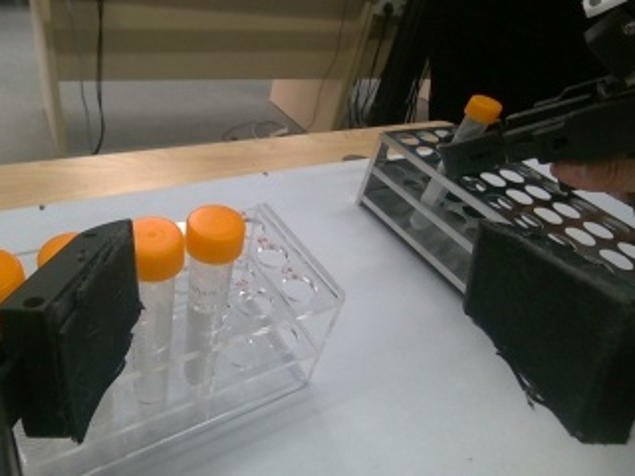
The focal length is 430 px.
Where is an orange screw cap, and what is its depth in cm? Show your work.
Position in the image: (157, 233)
Edge pixels: (158, 219), (158, 280)
Size in the image = 280 − 219 = 61 px
Actual size ≈ 2.1 cm
Distance = focal length × actual size / size in the image = 430 × 2.1 / 61 = 14.8 cm
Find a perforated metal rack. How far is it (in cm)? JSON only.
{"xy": [510, 195], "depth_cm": 30.6}
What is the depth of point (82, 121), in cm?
182.2
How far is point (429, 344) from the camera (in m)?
0.284
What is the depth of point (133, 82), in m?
2.312
